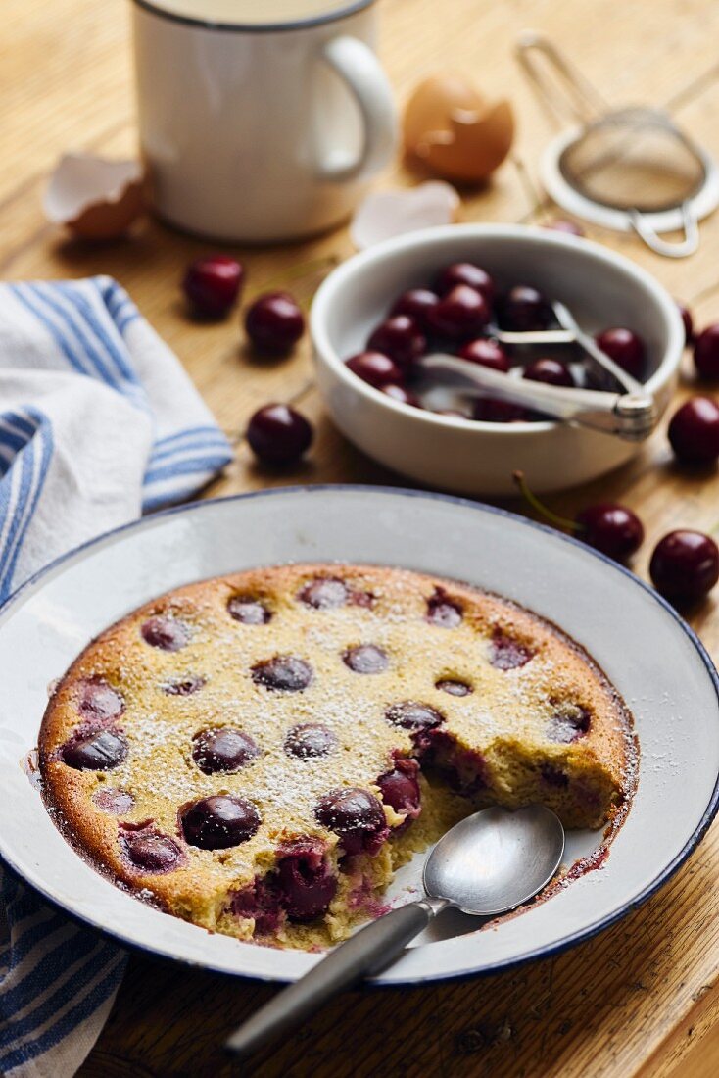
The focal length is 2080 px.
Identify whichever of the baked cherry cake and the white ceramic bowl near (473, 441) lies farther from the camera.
The white ceramic bowl.
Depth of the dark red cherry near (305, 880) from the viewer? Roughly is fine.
57 cm.
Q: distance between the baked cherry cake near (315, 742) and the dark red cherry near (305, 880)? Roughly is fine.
4 cm.
